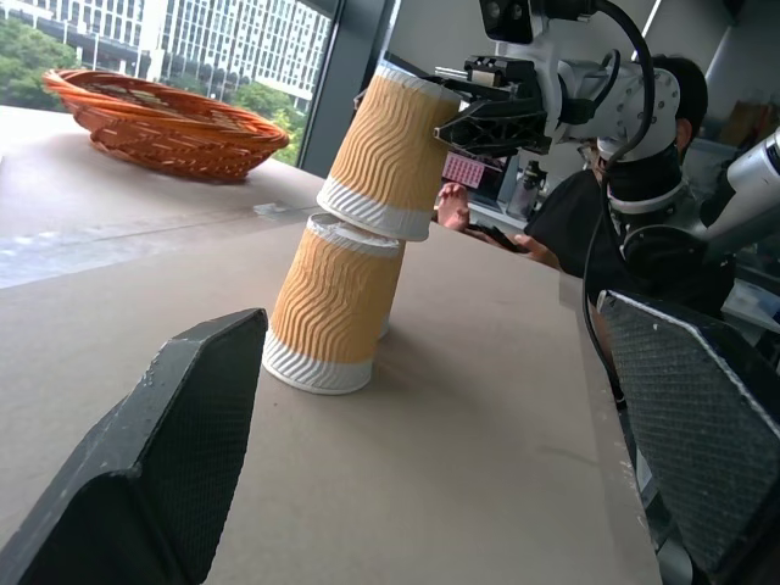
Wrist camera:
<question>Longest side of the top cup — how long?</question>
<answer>8.4 cm</answer>
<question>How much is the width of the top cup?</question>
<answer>5.7 cm</answer>
